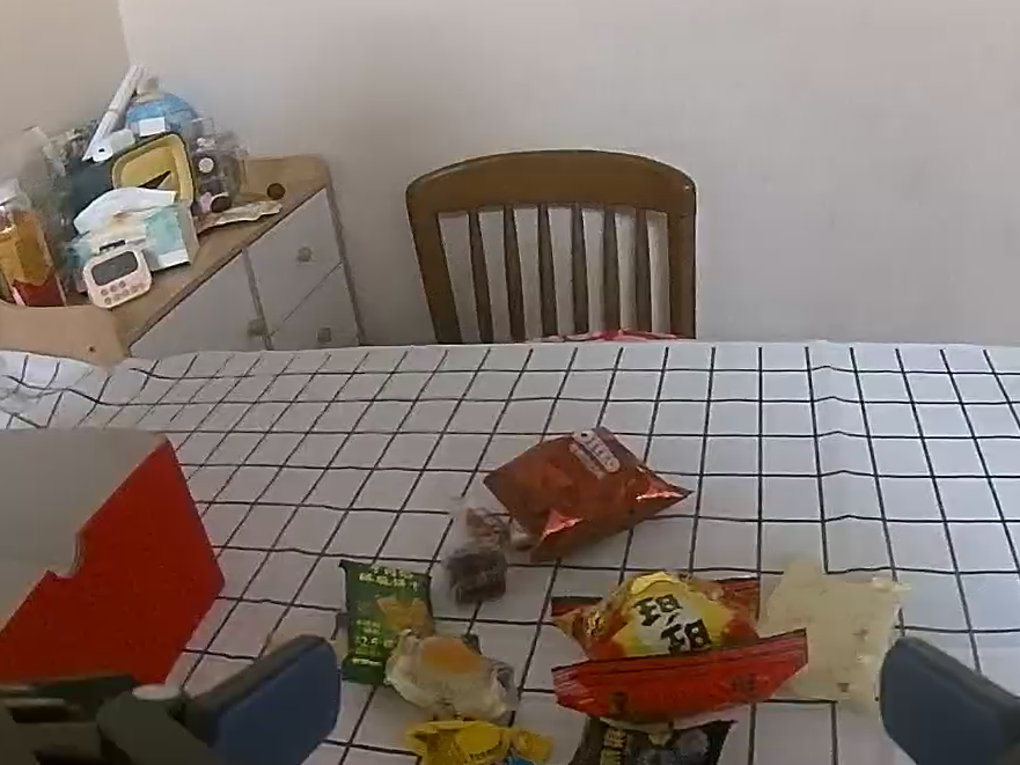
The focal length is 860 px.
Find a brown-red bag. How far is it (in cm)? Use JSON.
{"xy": [578, 487], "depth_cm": 49.5}
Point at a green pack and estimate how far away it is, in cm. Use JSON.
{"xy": [386, 603], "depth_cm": 44.2}
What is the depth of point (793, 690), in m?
0.40
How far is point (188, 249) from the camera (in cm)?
96.5
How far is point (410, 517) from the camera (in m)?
0.55
